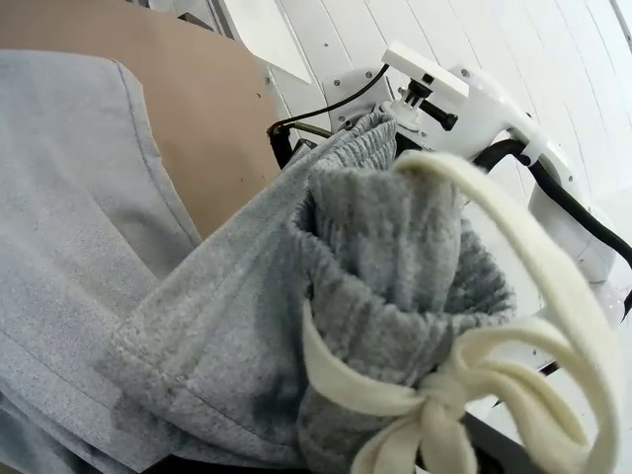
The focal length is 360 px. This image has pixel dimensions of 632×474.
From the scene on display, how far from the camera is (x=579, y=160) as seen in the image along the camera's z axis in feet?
4.484

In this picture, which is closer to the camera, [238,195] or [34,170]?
[34,170]

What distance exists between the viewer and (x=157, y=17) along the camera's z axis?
420 mm

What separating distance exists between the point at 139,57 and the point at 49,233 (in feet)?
0.884

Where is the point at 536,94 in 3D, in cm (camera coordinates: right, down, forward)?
(101.9, -67.9, 132.5)

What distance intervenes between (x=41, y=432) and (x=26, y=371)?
0.041m

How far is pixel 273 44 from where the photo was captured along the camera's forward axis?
920mm

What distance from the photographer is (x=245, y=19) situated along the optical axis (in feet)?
2.581

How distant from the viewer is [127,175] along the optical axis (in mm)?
310

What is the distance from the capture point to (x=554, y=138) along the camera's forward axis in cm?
137.0

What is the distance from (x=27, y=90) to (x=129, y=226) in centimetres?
16.1

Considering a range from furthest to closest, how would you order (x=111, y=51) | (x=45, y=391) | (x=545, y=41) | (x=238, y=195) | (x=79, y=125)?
(x=545, y=41)
(x=238, y=195)
(x=111, y=51)
(x=79, y=125)
(x=45, y=391)

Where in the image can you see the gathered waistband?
[396,267]

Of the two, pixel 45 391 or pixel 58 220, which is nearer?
pixel 45 391

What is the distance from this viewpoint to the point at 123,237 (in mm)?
285

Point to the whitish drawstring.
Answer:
[465,385]

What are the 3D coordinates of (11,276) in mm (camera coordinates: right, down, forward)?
(-203, 23, 175)

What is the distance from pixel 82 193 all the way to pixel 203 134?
23.5 centimetres

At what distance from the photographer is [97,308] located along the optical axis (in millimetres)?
236
